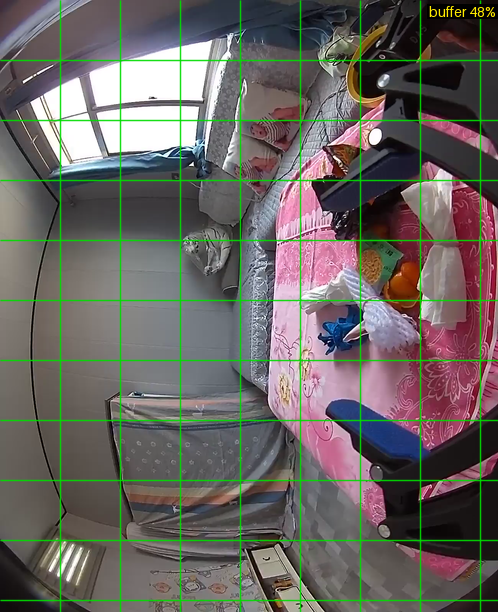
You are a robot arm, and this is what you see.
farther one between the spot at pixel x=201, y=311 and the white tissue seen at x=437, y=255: spot at pixel x=201, y=311
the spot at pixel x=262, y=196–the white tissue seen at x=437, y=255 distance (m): 1.53
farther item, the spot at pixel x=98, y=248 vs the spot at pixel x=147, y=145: spot at pixel x=98, y=248
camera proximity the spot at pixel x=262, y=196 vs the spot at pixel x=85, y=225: spot at pixel x=262, y=196
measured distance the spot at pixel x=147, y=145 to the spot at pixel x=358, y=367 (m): 2.56
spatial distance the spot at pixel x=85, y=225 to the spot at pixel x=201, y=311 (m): 1.89
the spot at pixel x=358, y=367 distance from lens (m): 0.35
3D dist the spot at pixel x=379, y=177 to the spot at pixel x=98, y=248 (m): 2.96
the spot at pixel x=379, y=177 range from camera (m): 0.07
